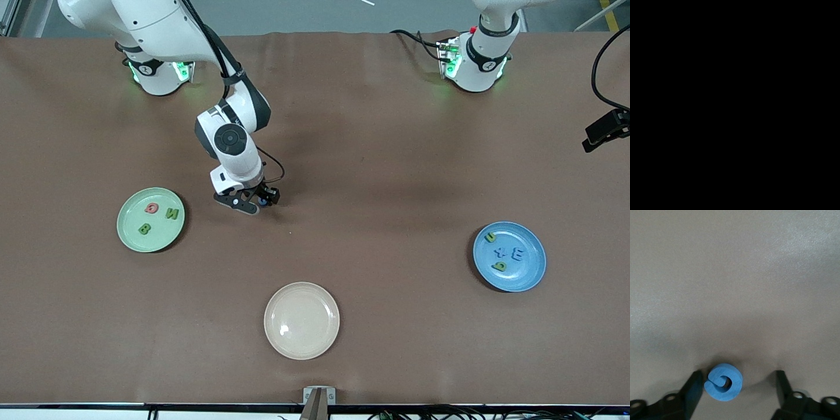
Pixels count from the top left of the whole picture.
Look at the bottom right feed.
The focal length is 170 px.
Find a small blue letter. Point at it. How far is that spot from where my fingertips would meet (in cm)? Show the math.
Where the fingertips would meet: at (738, 377), depth ~ 16.4 cm
Small blue letter: at (723, 382), depth ~ 14.6 cm
Forward = object depth - fingertip depth = 14.6 - 16.4 = -1.8 cm
Right of the fingertips ~ -1.2 cm
Down from the fingertips ~ -0.2 cm
Distance = sqrt(forward**2 + right**2 + down**2) = sqrt((-1.8)**2 + (-1.2)**2 + (-0.2)**2) = 2.2 cm
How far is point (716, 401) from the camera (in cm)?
15.7
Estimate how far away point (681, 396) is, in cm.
11.6
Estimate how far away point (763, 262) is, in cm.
13.9
